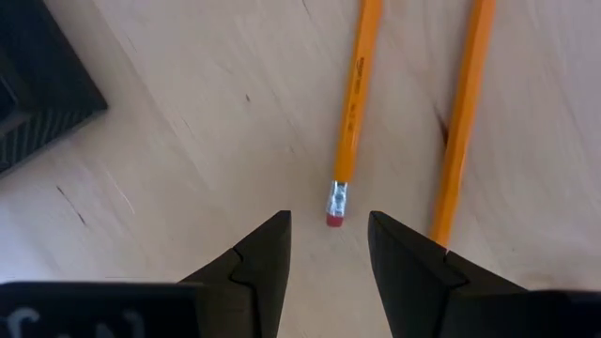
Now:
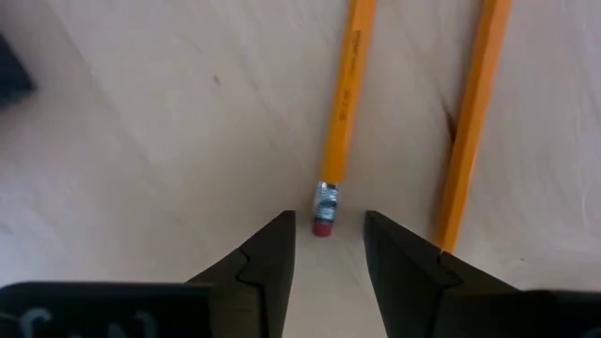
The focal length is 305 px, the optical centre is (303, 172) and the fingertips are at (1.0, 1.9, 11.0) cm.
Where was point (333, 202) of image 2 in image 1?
[343, 197]
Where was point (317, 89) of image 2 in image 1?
[329, 105]
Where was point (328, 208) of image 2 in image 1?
[339, 203]
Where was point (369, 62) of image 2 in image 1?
[372, 82]
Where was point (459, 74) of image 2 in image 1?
[449, 87]
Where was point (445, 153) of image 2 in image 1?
[439, 154]
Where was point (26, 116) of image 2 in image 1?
[102, 129]
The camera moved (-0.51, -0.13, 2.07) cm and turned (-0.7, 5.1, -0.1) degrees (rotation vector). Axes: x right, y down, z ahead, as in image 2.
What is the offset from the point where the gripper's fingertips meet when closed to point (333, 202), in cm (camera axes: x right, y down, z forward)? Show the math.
Match in image 1: (343, 197)
Lens distortion: small
Corrected for the turn = (343, 197) rotated by (0.7, -5.1, 0.1) degrees = (316, 193)
Parallax in x = 316 - 333 = -17 px
Pixels from centre = 316 - 303 = 13 px
Depth = (focal length × move right - pixels from centre × move ahead) / parallax = (305 × (-0.51) - 13 × 2.07) / (-17) = (-155.55 - 26.91) / (-17) = -182.46 / (-17) = 10.7 cm
Right of the camera = (x - centre x) × depth / focal length = (333 - 303) × 10.7 / 305 = 1.1 cm
Down from the camera = (y - centre y) × depth / focal length = (202 - 172) × 10.7 / 305 = 1.1 cm
From the fingertips = (right, down, depth) - fingertips = (1.1, 1.1, 10.7) - (1.0, 1.9, 11.0) = (0.1, -0.8, -0.3) cm
Between the fingers? yes
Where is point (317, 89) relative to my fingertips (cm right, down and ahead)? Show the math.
Match in image 1: (329, 105)
Lens distortion: small
Corrected for the turn = (329, 105) rotated by (0.7, -5.1, 0.1) degrees = (302, 101)
Parallax in x = 302 - 317 = -15 px
Pixels from centre = 302 - 303 = -1 px
Depth = (focal length × move right - pixels from centre × move ahead) / parallax = (305 × (-0.51) - (-1) × 2.07) / (-15) = (-155.55 - (-2.07)) / (-15) = -153.48 / (-15) = 10.2 cm
Right of the camera = (x - centre x) × depth / focal length = (317 - 303) × 10.2 / 305 = 0.5 cm
Down from the camera = (y - centre y) × depth / focal length = (89 - 172) × 10.2 / 305 = -2.8 cm
From the fingertips = (right, down, depth) - fingertips = (0.5, -2.8, 10.2) - (1.0, 1.9, 11.0) = (-0.5, -4.7, -0.8) cm
Between the fingers? no
